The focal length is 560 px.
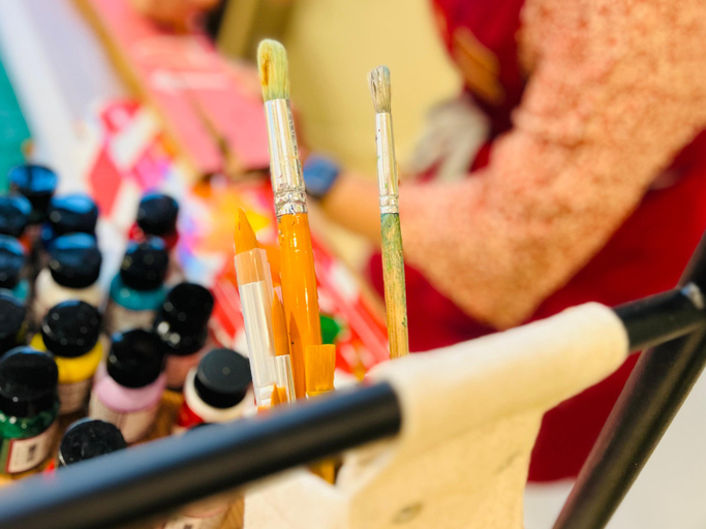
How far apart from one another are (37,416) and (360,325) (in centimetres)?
32

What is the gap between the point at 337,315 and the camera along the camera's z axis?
586 mm

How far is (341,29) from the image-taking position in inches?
48.1

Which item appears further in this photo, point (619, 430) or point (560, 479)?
point (560, 479)

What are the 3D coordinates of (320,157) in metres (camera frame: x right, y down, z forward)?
(-0.04, -0.13, 0.67)

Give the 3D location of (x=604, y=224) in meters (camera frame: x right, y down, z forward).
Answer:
(0.20, -0.03, 0.44)

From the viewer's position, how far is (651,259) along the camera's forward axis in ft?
1.79

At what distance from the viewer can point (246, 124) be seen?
73 cm

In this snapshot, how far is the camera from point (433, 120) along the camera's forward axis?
0.68 m

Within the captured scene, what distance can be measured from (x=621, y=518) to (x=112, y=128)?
85 cm

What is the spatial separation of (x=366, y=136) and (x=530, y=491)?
2.58 feet

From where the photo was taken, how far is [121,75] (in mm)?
791

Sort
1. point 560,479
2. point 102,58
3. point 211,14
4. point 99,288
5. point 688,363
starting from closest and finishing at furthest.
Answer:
point 688,363 → point 99,288 → point 560,479 → point 102,58 → point 211,14

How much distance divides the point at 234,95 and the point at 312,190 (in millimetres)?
240

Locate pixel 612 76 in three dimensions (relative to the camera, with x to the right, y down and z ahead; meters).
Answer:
(0.17, -0.13, 0.38)

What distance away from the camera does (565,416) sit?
1.93 feet

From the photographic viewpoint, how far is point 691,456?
69cm

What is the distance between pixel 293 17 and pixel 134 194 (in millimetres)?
819

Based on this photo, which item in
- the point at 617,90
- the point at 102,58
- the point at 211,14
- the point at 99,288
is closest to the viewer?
the point at 617,90

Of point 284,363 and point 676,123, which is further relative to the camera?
point 676,123

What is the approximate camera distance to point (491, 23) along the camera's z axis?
0.46 m

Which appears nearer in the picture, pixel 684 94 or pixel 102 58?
pixel 684 94

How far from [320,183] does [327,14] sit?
0.77m
